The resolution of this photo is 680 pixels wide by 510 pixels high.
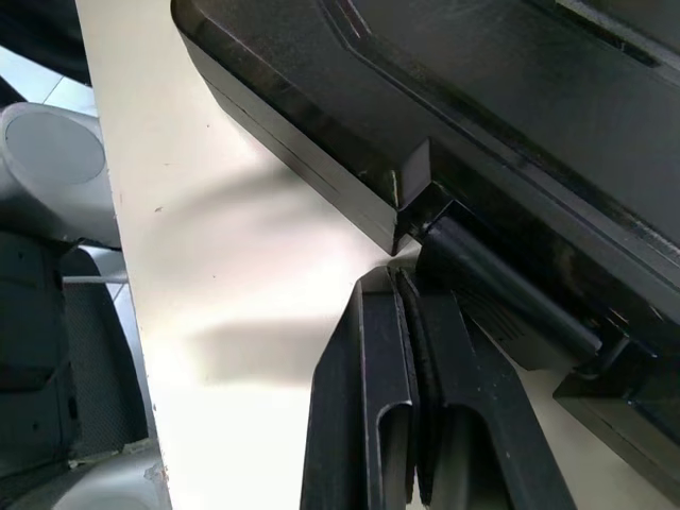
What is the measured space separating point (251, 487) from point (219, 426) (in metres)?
0.02

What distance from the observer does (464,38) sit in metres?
0.08

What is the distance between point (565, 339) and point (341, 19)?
69 mm

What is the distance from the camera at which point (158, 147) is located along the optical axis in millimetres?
133

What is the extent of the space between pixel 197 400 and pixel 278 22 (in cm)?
8.8

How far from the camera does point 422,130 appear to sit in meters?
0.07

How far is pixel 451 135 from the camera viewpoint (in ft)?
0.22

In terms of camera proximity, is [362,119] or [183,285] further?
[183,285]

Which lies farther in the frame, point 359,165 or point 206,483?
point 206,483

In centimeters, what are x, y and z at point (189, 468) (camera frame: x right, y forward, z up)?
(-3.4, 9.9, -5.1)

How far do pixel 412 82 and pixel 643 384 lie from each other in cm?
6.1

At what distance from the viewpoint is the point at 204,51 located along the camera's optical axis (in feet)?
0.29

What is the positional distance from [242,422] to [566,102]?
0.313 feet

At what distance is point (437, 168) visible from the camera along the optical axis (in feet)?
0.22

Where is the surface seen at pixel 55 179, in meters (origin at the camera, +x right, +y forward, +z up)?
(-0.188, 0.280, 0.051)

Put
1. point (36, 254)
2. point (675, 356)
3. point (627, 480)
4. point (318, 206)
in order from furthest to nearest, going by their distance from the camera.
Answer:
point (36, 254) → point (318, 206) → point (627, 480) → point (675, 356)

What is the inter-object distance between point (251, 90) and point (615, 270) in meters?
0.07

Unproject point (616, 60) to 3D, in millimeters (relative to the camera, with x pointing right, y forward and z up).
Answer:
(51, 75, 35)

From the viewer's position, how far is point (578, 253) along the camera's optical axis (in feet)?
0.21

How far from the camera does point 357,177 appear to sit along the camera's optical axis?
0.07 meters

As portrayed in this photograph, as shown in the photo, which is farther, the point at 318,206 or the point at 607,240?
the point at 318,206

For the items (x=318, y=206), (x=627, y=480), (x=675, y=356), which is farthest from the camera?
(x=318, y=206)

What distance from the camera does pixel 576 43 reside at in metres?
0.08
